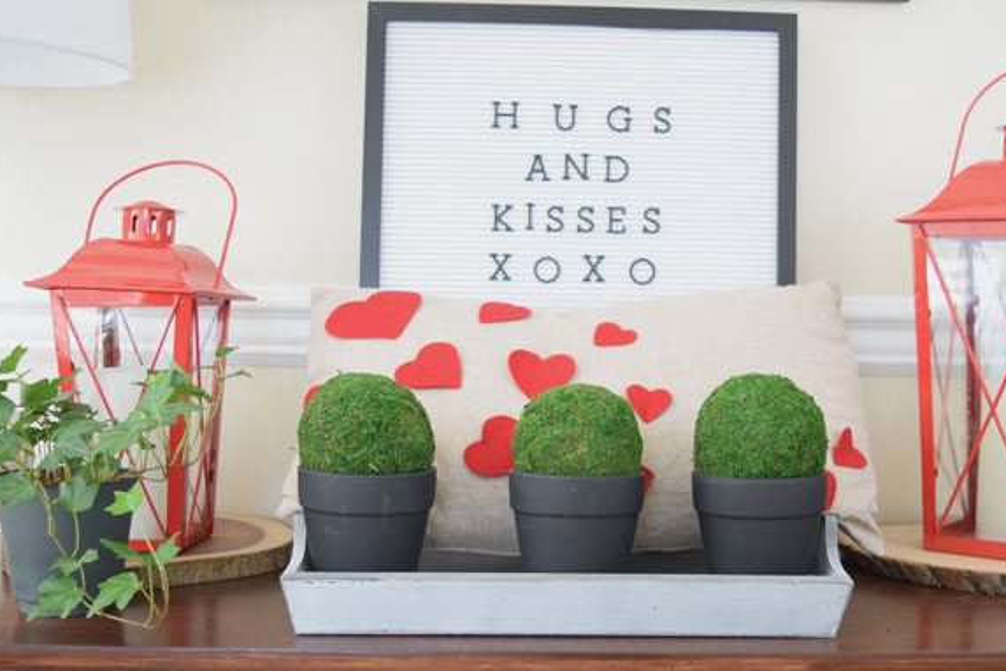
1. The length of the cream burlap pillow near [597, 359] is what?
Around 482 millimeters long.
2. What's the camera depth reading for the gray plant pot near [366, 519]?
The camera is 1157 millimeters from the gray plant pot near [366, 519].
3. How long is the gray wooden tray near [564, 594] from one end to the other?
Probably 410 millimeters.
